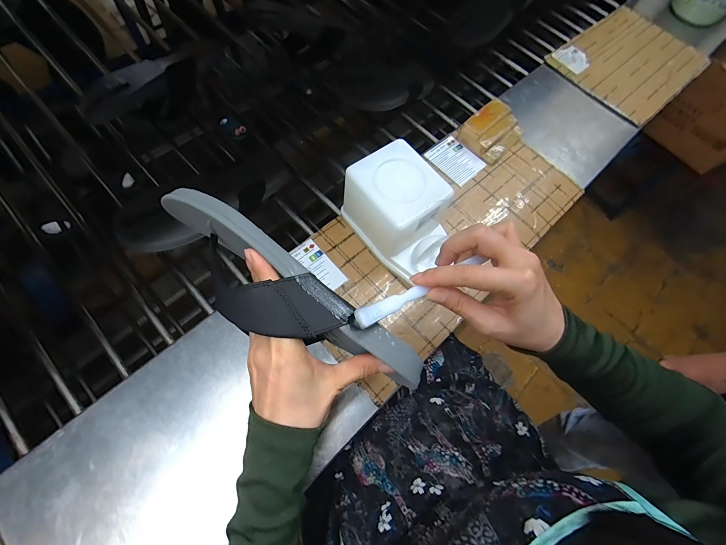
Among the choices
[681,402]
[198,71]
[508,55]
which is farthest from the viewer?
[508,55]

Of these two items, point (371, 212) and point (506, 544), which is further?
point (371, 212)

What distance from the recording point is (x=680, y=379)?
0.30 m

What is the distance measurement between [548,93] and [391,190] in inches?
20.27

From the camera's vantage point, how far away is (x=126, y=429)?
0.36 metres

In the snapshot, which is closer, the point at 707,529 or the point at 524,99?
the point at 707,529

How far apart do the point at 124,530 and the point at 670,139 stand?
180.3cm

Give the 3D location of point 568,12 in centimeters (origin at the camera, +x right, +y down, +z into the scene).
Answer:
(55.9, -70.7, 86.6)

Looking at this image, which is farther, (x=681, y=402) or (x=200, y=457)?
(x=200, y=457)

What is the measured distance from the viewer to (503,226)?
27.6cm

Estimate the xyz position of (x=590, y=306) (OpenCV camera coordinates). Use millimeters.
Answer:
(1015, 152, 1421)

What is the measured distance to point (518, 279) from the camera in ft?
0.74

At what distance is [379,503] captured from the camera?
0.37m

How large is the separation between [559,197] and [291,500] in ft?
1.87

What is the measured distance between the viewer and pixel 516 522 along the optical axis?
214mm

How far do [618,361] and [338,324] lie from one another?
246 millimetres

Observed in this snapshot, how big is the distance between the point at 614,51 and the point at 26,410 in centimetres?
144.0

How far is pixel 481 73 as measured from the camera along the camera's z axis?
736mm

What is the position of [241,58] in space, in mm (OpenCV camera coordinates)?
(-313, -553, 822)

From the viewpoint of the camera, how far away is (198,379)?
1.271 feet

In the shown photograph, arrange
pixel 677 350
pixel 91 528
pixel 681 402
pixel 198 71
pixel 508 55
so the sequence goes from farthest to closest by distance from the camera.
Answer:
pixel 677 350, pixel 508 55, pixel 198 71, pixel 91 528, pixel 681 402

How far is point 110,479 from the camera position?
344 millimetres

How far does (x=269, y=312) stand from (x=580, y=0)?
1.21 m
